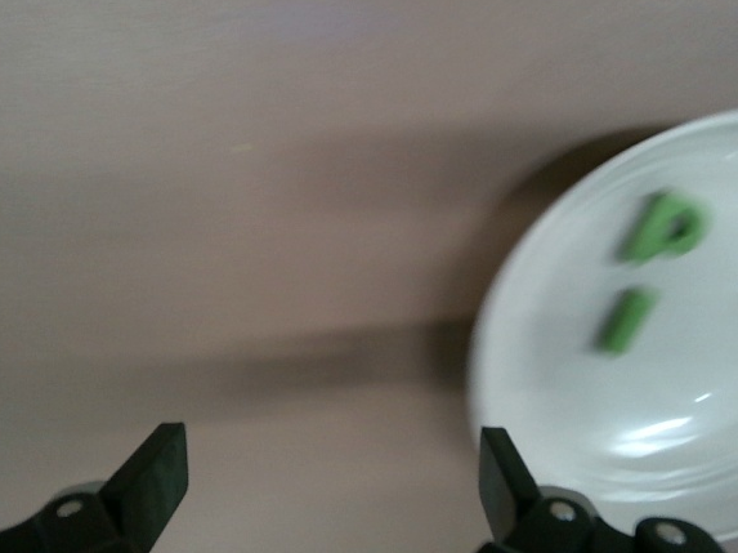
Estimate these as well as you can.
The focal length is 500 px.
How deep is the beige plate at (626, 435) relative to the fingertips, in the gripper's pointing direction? 70 mm.
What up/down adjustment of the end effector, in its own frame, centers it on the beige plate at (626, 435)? Down 35 mm.
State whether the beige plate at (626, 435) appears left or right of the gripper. Right.
